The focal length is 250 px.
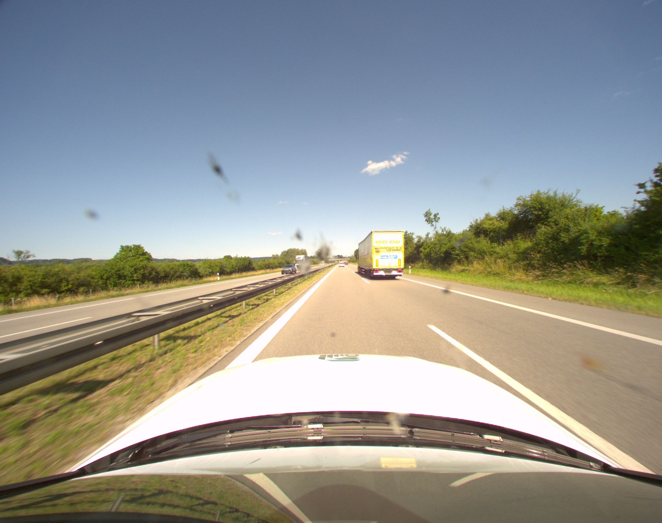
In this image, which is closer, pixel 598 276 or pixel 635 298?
pixel 635 298

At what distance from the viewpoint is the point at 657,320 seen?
237 inches

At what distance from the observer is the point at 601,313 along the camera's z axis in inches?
270

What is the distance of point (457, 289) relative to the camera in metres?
13.1

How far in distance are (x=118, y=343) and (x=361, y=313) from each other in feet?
18.1

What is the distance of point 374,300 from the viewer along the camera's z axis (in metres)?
9.67

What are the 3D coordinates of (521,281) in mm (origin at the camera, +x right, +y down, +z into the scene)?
(11415, 1314, 15195)

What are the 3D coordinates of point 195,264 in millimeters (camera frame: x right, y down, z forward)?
(-23773, 801, 41947)

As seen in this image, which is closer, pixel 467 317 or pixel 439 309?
pixel 467 317

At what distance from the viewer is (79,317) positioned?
905cm

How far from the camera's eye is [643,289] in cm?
945

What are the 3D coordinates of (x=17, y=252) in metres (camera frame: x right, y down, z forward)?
(-68.54, -1.61, 53.38)

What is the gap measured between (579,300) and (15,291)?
3600cm

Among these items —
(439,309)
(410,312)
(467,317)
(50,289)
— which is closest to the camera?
(467,317)

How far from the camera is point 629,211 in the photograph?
1070 cm

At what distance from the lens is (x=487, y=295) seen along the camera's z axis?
10.7 m

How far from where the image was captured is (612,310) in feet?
23.8

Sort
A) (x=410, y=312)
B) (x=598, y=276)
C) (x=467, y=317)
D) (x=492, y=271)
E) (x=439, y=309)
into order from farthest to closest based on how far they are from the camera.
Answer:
1. (x=492, y=271)
2. (x=598, y=276)
3. (x=439, y=309)
4. (x=410, y=312)
5. (x=467, y=317)

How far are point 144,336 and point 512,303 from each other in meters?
10.4

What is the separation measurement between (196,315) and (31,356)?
8.72 feet

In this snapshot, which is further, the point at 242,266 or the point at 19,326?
the point at 242,266

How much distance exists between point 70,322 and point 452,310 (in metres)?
12.1

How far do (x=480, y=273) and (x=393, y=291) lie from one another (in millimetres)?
12086
